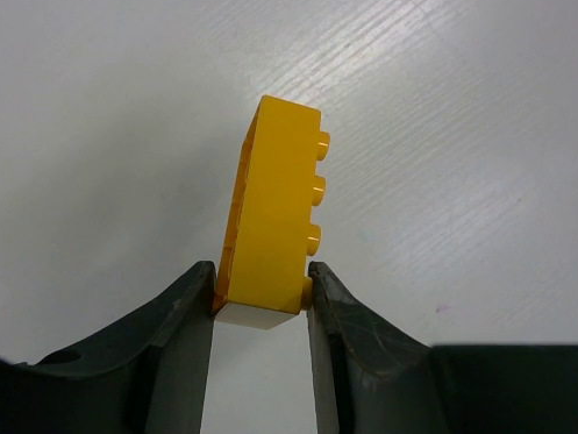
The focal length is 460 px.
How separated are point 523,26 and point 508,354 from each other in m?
0.26

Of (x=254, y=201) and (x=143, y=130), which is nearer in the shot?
(x=254, y=201)

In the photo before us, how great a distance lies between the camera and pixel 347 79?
0.24 m

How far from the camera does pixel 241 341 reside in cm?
26.0

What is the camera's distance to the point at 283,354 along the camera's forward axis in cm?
26.5

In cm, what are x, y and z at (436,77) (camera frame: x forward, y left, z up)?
(24.5, -7.9, 7.5)

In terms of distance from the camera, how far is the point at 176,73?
0.749ft

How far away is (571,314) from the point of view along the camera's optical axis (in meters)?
0.28

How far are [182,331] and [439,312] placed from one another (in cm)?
21.0

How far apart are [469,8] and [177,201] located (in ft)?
0.61

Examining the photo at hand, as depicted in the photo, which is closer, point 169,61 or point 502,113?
point 169,61

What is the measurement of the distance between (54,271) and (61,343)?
4.2 cm

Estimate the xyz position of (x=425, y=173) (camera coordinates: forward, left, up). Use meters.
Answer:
(0.255, -0.076, 0.024)

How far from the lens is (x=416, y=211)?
0.848 feet

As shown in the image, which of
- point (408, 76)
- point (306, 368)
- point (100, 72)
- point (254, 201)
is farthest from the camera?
point (306, 368)

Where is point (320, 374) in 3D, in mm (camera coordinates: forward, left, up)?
(105, -7, -37)

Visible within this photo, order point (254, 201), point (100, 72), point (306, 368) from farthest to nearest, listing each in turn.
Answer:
point (306, 368) → point (100, 72) → point (254, 201)

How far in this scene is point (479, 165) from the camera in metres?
0.26

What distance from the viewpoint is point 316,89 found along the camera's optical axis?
23.9cm

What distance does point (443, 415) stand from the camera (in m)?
0.04

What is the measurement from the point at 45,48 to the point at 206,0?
82 millimetres

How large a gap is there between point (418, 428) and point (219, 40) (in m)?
0.22
